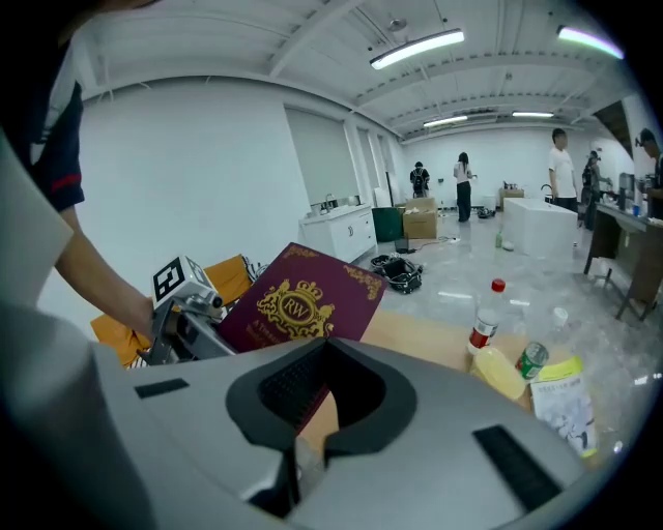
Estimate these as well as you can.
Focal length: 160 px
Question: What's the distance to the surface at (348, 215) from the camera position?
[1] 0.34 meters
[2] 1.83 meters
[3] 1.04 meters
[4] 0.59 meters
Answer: [2] 1.83 meters

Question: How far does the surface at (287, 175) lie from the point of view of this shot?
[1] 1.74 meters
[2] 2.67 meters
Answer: [1] 1.74 meters

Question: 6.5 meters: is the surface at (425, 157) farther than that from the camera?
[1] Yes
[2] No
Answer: [2] No

